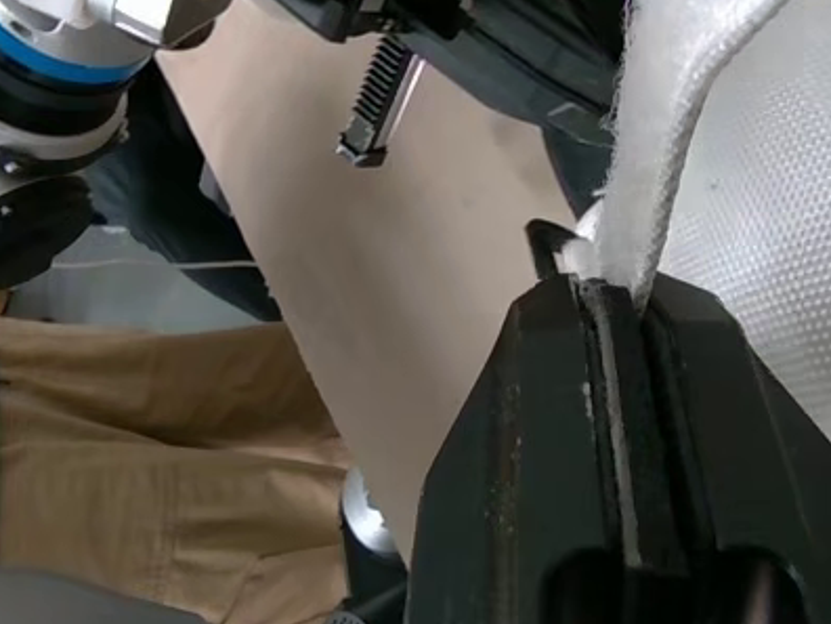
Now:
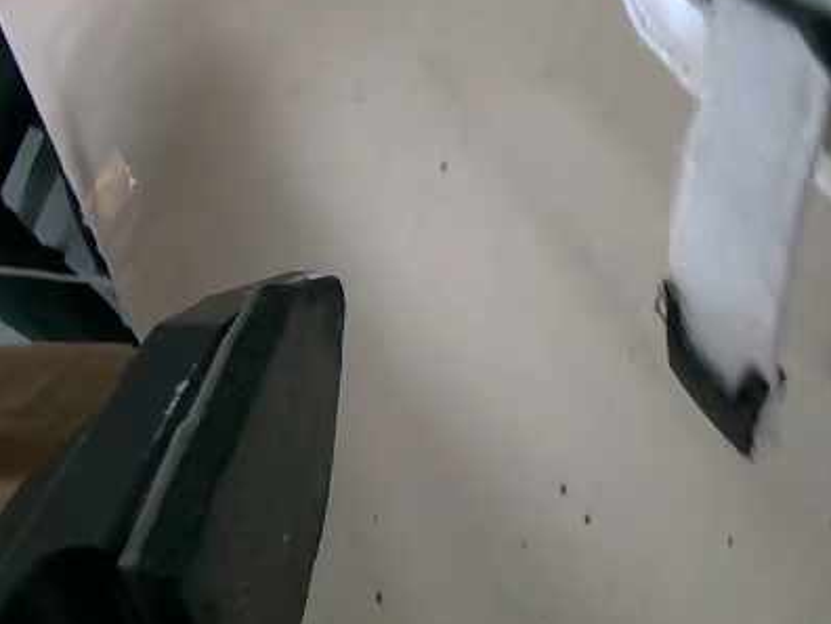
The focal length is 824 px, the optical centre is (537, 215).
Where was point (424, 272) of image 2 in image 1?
hidden
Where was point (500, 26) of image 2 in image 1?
[539, 172]
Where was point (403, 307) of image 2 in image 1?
hidden
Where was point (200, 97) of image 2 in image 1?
[325, 207]
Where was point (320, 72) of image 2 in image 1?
[409, 196]
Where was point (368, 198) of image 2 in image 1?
[453, 318]
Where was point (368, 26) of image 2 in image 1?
[441, 157]
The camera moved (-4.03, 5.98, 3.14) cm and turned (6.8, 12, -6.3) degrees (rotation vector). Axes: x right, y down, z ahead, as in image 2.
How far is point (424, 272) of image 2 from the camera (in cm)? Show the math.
Same point in image 1: hidden, so can't triangulate
Depth ≈ 18.7 cm
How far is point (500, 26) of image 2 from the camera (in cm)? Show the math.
Same point in image 1: (539, 172)
Lens distortion: small
Corrected for the turn = (539, 172) rotated by (-6.8, -12, 6.3) degrees = (363, 261)
Disparity in y = 261 - 26 = 235 px
Pixels from centre = 261 - 215 = 46 px
Depth = (focal length × move down - pixels from centre × move ahead) / disparity = (824 × 5.98 - 46 × 3.14) / 235 = (4927.52 - 144.44) / 235 = 4783.08 / 235 = 20.4 cm
